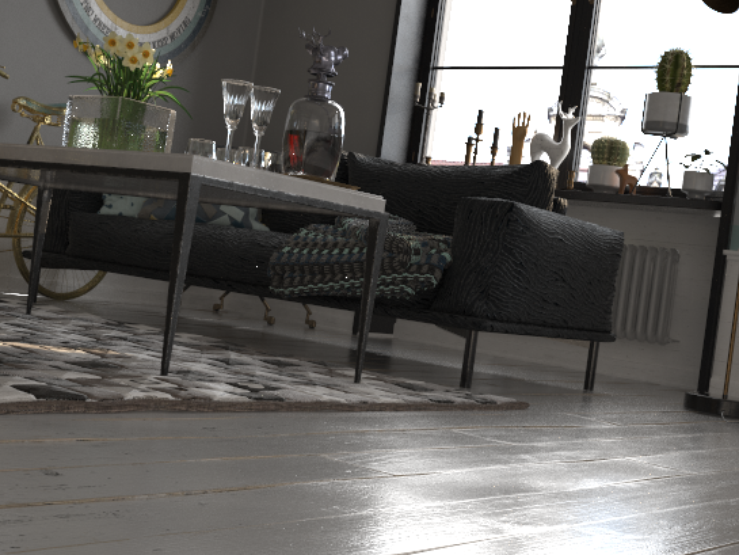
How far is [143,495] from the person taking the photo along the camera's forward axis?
1.43 metres

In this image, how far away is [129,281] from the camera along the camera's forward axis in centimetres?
603

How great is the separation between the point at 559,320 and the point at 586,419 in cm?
81

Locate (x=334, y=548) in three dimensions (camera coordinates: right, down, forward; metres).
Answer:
(-0.04, 0.29, 1.29)

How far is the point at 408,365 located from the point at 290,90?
2.55 m

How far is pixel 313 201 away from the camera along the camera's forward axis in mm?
2915

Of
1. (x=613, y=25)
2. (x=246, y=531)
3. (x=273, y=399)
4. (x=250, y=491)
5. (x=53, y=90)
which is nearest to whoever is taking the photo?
(x=246, y=531)

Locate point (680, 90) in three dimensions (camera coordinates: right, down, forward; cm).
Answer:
(130, -79, 508)

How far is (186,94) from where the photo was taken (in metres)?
6.20

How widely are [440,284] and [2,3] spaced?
2655 mm

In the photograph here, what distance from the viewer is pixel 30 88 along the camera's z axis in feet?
17.8

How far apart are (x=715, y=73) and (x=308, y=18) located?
33327 millimetres

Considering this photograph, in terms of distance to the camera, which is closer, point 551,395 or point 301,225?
point 551,395

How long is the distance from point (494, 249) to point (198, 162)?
130 centimetres

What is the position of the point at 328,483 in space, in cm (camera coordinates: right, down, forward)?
(-6, 29, 169)

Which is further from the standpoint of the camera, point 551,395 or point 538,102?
point 538,102

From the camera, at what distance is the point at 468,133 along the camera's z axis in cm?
4271

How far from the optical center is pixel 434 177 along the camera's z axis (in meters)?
4.45

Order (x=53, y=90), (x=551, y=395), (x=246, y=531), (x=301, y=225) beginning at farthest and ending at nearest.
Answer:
(x=53, y=90) → (x=301, y=225) → (x=551, y=395) → (x=246, y=531)

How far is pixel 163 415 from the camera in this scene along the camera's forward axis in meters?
2.13

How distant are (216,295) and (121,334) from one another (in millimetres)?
2846

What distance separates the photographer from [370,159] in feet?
15.6

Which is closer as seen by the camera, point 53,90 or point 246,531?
point 246,531
